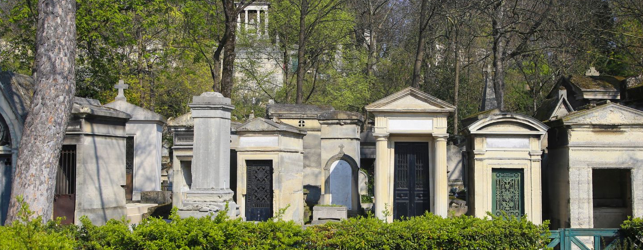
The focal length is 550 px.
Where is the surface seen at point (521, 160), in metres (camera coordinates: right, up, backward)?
(4.31, -0.77, -11.66)

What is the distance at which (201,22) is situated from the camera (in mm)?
21163

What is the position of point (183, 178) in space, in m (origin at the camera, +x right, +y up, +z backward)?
(-4.01, -1.56, -16.29)

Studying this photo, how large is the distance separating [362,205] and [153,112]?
6.95 m

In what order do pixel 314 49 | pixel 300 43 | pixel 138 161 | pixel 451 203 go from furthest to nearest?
1. pixel 314 49
2. pixel 300 43
3. pixel 138 161
4. pixel 451 203

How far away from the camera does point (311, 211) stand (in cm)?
1467

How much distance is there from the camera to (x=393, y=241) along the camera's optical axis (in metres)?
7.31

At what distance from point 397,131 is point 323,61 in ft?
58.4

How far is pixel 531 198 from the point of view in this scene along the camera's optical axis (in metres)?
11.6

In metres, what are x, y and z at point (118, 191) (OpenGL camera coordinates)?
(-4.42, -1.44, -12.27)

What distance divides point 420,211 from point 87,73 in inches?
691

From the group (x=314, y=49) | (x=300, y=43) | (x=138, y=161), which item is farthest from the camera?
(x=314, y=49)

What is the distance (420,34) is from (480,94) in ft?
32.8

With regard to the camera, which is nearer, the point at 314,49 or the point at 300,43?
the point at 300,43

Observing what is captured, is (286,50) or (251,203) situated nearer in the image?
(251,203)

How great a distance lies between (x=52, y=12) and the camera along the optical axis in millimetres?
8988

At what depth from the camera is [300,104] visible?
16572 millimetres

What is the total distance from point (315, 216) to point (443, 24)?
1747 cm

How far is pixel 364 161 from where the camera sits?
16.2 meters

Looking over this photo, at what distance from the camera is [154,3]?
64.3ft

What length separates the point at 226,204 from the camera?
9631 millimetres

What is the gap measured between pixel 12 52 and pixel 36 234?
15.8m

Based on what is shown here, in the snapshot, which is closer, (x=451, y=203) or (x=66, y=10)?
(x=66, y=10)
